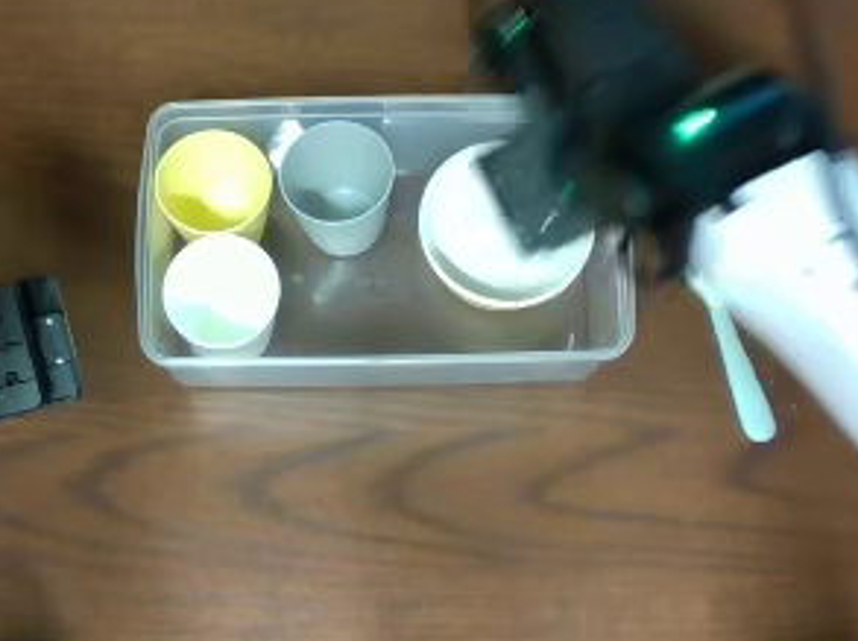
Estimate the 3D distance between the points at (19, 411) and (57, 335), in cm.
4.4
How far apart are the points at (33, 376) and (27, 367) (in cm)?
0.5
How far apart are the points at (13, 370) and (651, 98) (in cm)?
32.5
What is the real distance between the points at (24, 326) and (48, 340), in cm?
2.3
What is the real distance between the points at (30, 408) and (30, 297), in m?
0.060
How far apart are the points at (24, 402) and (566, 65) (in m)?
0.302
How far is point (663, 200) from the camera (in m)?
0.536
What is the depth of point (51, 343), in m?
0.668
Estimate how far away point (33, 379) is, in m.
0.647
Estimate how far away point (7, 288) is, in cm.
64.8
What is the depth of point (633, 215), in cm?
55.5
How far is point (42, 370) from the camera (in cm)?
66.8
